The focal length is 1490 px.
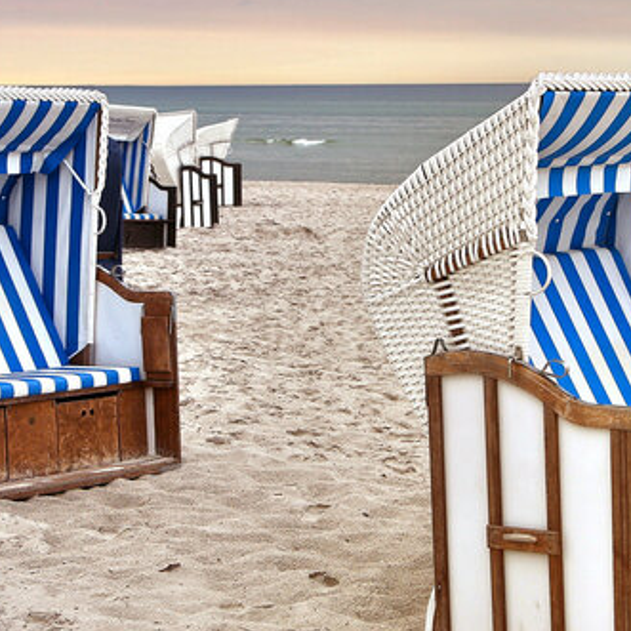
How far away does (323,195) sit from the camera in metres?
24.5

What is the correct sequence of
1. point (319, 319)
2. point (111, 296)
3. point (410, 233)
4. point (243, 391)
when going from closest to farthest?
point (410, 233) < point (111, 296) < point (243, 391) < point (319, 319)

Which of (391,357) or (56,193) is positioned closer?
(391,357)

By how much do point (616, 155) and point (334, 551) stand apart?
168 cm

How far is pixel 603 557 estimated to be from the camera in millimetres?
3800

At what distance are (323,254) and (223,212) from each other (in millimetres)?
5276

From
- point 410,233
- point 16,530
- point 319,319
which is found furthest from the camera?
point 319,319

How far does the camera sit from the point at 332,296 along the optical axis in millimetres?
11828

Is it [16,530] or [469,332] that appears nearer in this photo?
[469,332]

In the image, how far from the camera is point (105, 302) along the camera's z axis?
654cm

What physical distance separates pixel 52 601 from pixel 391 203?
1603mm

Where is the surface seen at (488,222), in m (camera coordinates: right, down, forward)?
(0.48, -0.26, 4.08)

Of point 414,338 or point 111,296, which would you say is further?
point 111,296

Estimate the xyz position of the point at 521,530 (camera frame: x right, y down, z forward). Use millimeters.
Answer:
(542, 567, 3941)

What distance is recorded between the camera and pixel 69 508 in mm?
5787

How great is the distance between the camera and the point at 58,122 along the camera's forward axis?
6.38 meters

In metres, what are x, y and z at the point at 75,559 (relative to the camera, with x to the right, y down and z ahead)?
(-0.81, 0.82, 5.08)

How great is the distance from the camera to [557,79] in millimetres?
3905

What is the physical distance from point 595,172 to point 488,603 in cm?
133

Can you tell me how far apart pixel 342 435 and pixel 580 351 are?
2.32 meters

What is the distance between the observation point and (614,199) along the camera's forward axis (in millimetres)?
5176

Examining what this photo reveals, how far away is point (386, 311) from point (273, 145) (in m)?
49.8

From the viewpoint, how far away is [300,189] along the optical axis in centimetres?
2622
